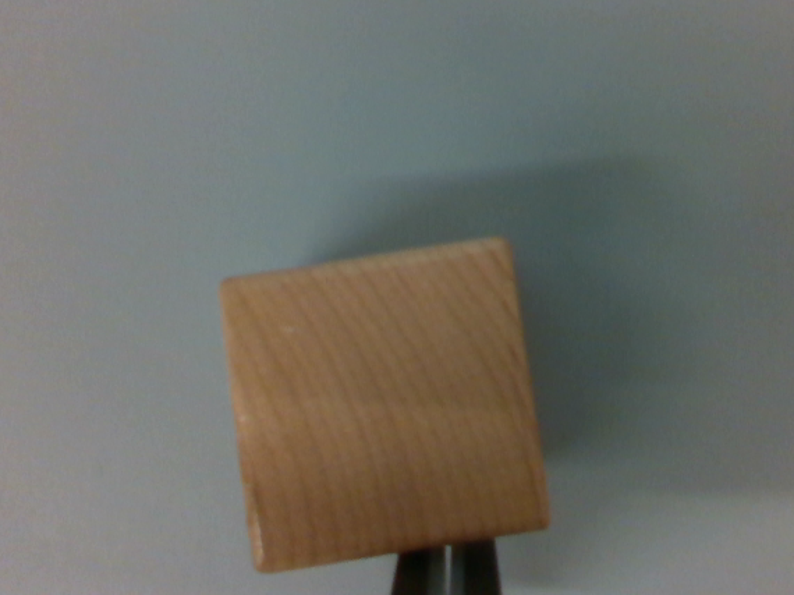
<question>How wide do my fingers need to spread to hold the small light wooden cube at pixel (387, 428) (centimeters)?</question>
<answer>4.2 centimeters</answer>
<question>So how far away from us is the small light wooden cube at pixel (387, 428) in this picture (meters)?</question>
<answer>0.120 meters</answer>
